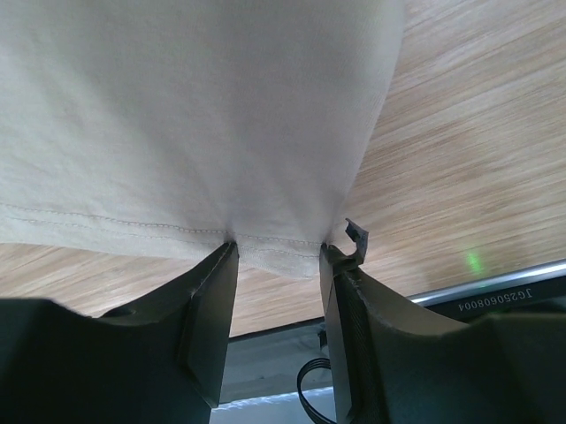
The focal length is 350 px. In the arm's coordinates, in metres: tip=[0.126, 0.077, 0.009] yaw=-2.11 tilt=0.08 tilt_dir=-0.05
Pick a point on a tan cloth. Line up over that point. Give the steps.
Tan cloth: at (172, 128)
Going straight down, the gripper lands at: (278, 250)
Offset right in the image ≈ -0.033 m
Offset up in the image ≈ 0.061 m
Image right, in the arm's axes = (cos(yaw), sin(yaw)) = (cos(-2.11), sin(-2.11)) = (-0.513, -0.858)
Image up, in the arm's axes = (-sin(yaw), cos(yaw)) = (0.858, -0.513)
Move = offset right · image right + offset up · image up = -0.033 · (-0.513, -0.858) + 0.061 · (0.858, -0.513) = (0.069, -0.003) m
New position = tip + move = (0.126, 0.077) + (0.069, -0.003) = (0.195, 0.074) m
Length of the move = √(0.069² + (-0.003)²) = 0.069 m
Already lined up (within 0.02 m)? 0.069 ≥ 0.02, so no
